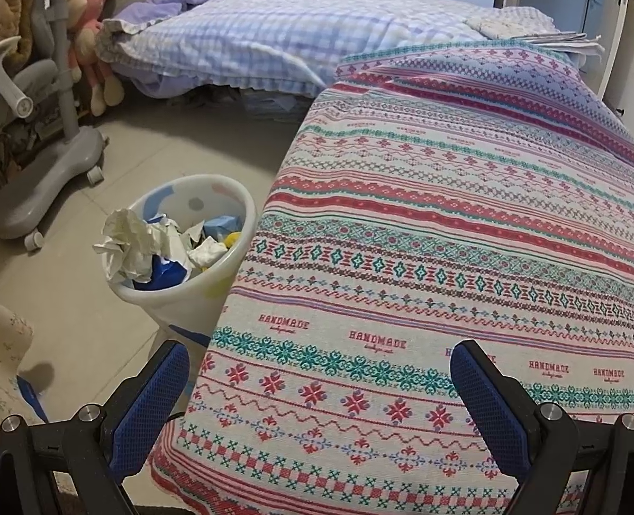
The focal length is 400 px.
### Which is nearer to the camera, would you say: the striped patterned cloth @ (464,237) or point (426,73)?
The striped patterned cloth @ (464,237)

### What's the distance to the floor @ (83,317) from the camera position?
58.8 centimetres

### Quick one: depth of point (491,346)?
20.9 centimetres

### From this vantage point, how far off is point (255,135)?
101.4 centimetres

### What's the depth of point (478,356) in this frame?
8.5 centimetres

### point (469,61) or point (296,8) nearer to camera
Point (469,61)

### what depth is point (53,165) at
81.6 centimetres

